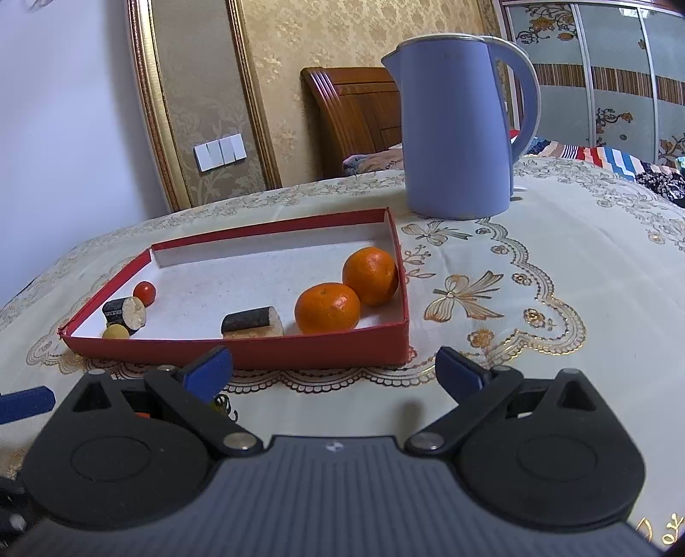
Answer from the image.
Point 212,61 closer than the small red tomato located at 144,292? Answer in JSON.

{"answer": false}

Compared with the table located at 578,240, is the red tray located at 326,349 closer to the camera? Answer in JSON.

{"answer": true}

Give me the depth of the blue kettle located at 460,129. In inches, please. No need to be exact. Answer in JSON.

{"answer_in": 13}

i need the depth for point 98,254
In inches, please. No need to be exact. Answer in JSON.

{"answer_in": 22}

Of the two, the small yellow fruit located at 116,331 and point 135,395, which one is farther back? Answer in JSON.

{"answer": "small yellow fruit located at 116,331"}

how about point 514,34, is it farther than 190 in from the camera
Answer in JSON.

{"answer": false}

